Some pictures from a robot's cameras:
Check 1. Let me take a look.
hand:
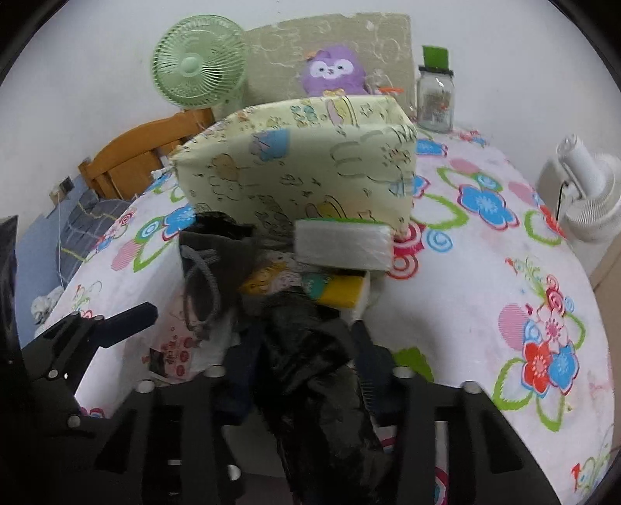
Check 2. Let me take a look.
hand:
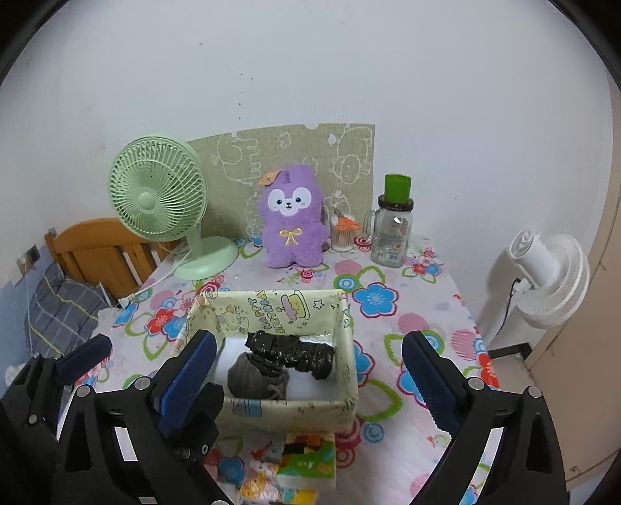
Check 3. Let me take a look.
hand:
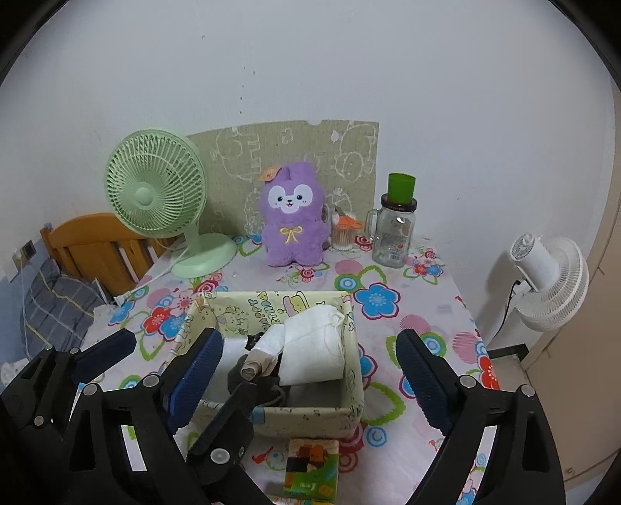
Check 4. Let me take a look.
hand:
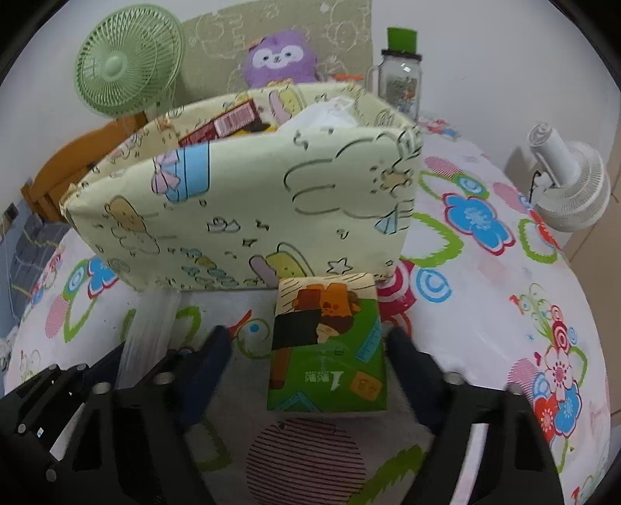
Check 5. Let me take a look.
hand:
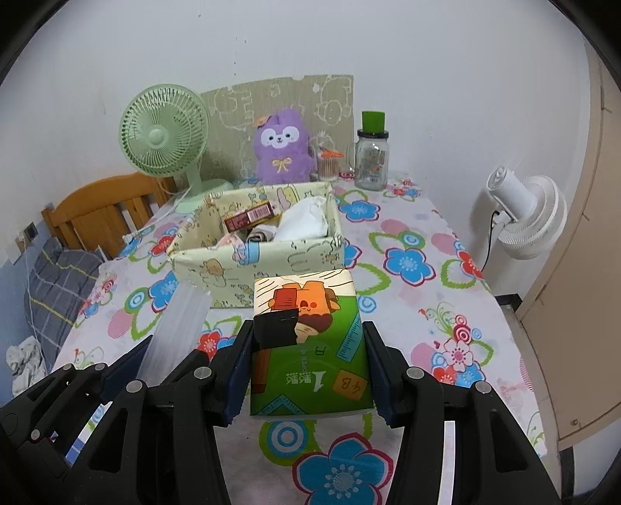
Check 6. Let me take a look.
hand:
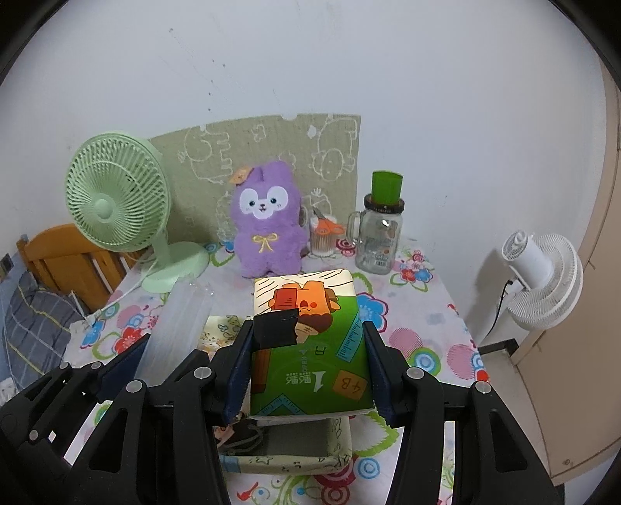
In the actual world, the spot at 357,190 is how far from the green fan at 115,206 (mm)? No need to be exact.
466 mm
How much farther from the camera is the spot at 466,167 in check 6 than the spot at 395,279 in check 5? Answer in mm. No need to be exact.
131 mm
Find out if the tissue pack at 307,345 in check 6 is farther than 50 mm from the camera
yes
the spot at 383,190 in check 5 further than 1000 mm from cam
no
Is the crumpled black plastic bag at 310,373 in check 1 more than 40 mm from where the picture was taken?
yes
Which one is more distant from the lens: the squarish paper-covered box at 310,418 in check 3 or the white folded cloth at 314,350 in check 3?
the white folded cloth
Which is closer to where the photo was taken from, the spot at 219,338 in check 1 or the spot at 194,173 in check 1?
the spot at 219,338 in check 1
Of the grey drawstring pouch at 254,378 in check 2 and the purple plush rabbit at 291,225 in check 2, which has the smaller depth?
the grey drawstring pouch
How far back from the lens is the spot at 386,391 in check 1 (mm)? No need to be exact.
71 mm
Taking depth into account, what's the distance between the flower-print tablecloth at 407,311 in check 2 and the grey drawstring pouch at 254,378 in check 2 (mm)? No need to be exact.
278 mm
